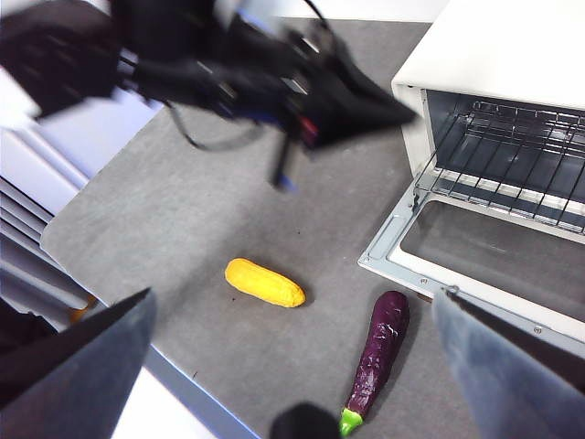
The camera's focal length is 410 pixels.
Is the width of the corn small enough for fingers that open to 2.2 cm?
(1) No
(2) Yes
-> (1) No
Taking the corn as the fixed target, in which direction, right or left, must the eggplant travel within the frame?
(1) right
(2) left
-> (2) left
